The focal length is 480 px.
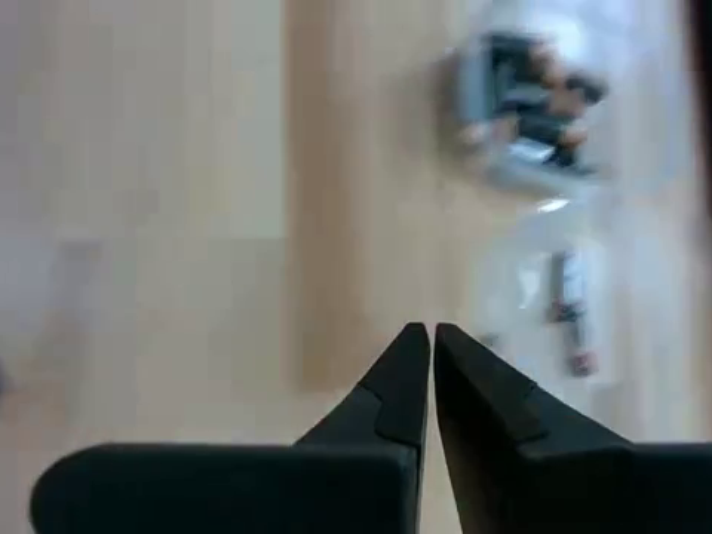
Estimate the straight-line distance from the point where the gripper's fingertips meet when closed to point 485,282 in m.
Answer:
0.18

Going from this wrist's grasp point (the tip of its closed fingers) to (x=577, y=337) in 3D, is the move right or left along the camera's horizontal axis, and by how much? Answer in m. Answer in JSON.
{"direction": "right", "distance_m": 0.125}

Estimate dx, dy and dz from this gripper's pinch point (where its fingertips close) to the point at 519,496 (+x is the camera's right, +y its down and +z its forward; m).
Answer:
(0.000, 0.008, -0.053)

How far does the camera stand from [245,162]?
0.768ft

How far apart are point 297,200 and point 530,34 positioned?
0.649 ft

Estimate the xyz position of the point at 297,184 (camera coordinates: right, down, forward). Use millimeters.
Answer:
(-28, -41, 243)

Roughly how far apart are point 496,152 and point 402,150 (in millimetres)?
54

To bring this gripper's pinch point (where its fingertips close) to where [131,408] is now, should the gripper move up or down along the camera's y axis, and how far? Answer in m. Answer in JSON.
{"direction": "down", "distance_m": 0.040}

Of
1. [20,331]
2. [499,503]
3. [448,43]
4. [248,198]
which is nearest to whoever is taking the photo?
[499,503]

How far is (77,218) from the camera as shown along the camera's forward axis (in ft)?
0.68

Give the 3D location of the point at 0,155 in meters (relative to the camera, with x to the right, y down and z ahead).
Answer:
(-0.139, -0.044, 0.200)

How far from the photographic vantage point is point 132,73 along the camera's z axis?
8.65 inches

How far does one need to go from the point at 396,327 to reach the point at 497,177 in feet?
0.37

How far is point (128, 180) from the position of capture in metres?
0.21

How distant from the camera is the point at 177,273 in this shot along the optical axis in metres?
0.22

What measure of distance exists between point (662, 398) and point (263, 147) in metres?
0.32

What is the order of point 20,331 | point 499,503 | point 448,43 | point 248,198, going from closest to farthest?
point 499,503 < point 20,331 < point 248,198 < point 448,43

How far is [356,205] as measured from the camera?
0.830 feet

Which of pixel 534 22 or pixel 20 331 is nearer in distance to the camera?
pixel 20 331

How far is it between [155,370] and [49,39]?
0.14 m

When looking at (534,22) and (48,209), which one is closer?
(48,209)

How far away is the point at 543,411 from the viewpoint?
0.07 m

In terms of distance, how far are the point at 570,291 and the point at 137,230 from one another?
0.824ft

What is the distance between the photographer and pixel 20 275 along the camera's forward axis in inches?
7.81

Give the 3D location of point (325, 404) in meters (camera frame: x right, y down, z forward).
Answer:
(-0.014, 0.067, 0.237)

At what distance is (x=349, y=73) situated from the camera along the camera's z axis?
258 mm
